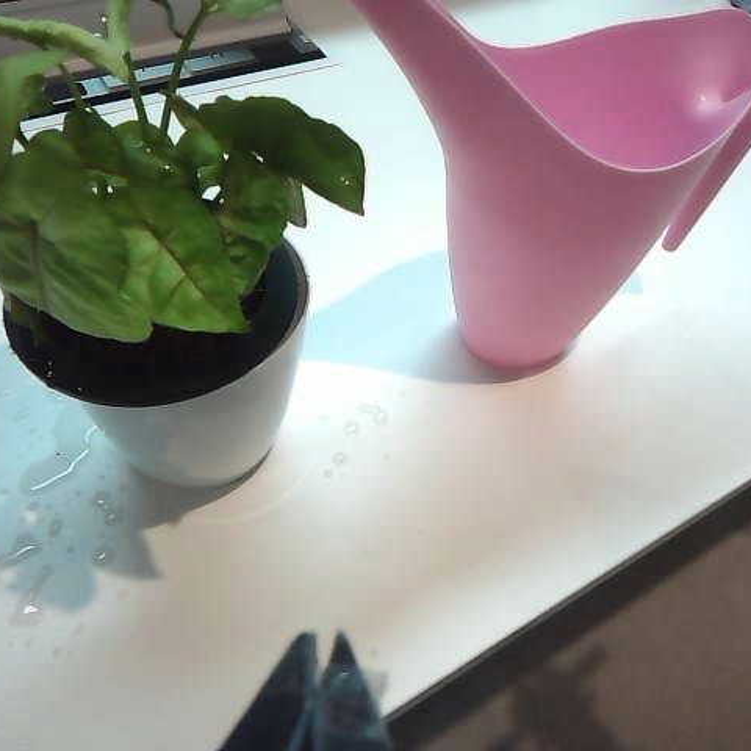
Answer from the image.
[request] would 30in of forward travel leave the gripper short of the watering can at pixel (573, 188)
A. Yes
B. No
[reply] B
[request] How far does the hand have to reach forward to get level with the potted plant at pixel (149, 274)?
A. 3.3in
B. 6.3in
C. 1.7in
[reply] B
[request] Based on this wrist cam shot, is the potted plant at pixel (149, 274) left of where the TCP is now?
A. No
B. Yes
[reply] B
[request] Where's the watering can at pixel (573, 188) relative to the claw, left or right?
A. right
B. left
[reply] A
